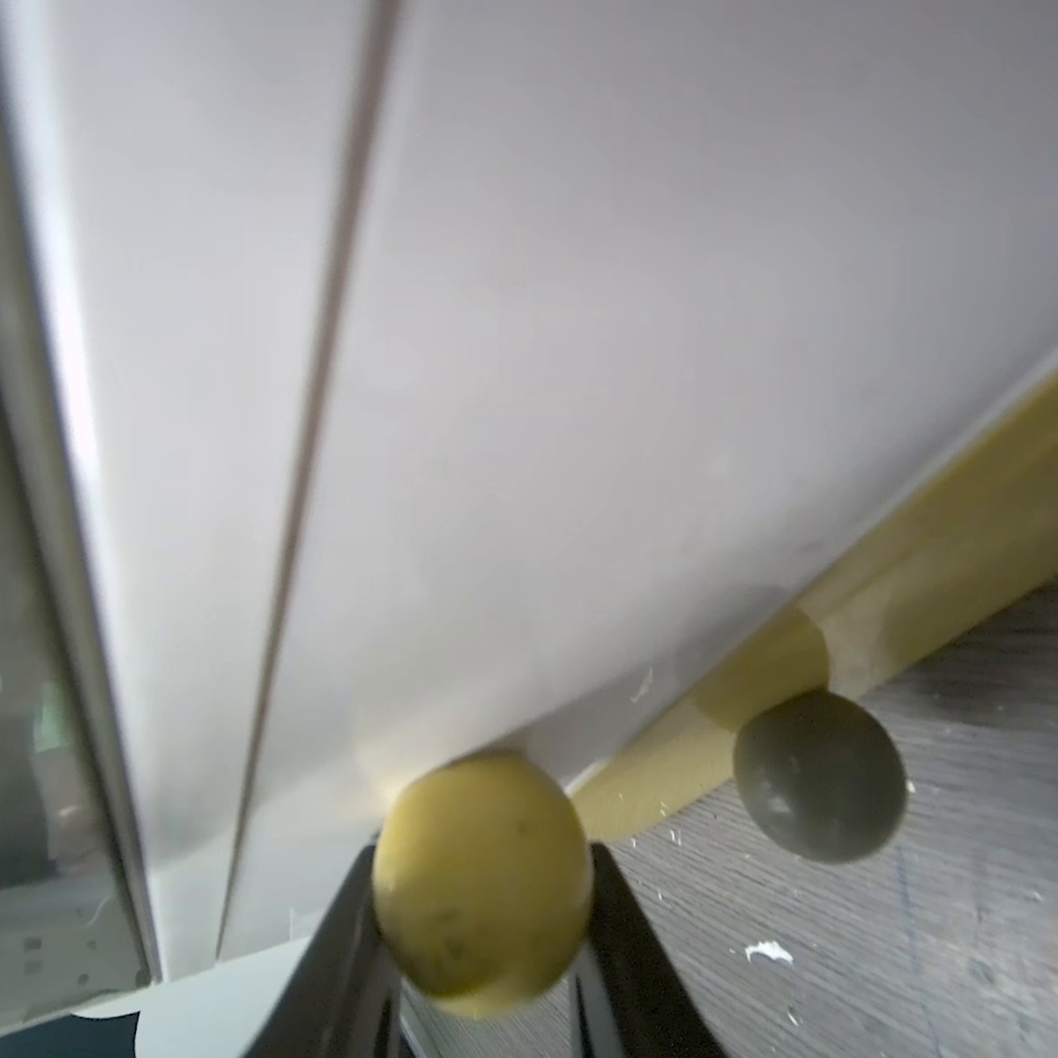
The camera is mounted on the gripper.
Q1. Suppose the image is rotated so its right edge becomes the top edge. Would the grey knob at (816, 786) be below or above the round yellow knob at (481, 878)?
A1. Above.

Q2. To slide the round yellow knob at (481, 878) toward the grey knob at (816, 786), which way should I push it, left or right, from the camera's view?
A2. Right.

